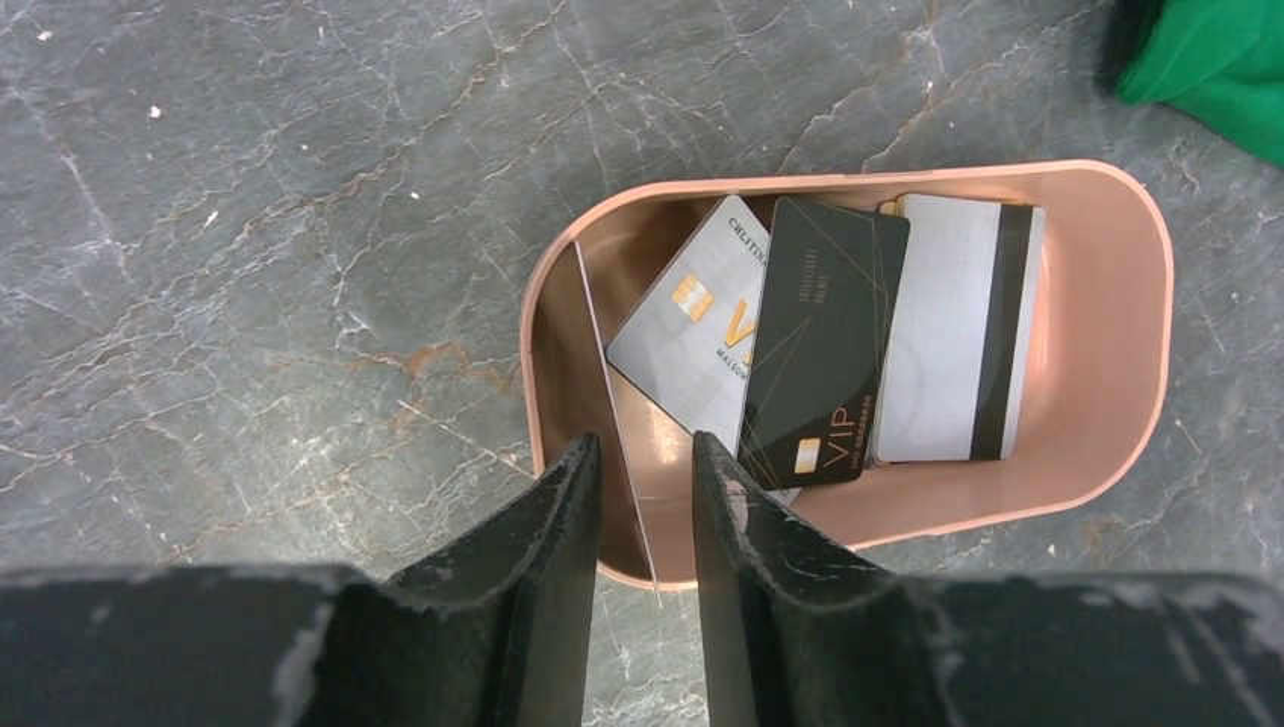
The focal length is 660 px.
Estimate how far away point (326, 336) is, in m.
0.178
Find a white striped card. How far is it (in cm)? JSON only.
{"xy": [945, 335], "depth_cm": 21.2}
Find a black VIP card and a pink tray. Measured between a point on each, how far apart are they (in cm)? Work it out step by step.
Black VIP card: at (825, 341), depth ≈ 19.3 cm
Pink tray: at (1127, 258), depth ≈ 19.8 cm
Difference in the image plane ≈ 9.7 cm
Depth difference = 19.8 - 19.3 = 0.5 cm
Total distance = √(difference in the image plane² + depth difference²) = √(9.7² + 0.5²) = 9.7 cm
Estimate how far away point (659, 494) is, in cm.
20.2
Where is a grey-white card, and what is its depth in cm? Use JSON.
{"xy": [688, 341], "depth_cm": 17.1}
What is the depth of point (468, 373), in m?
0.189
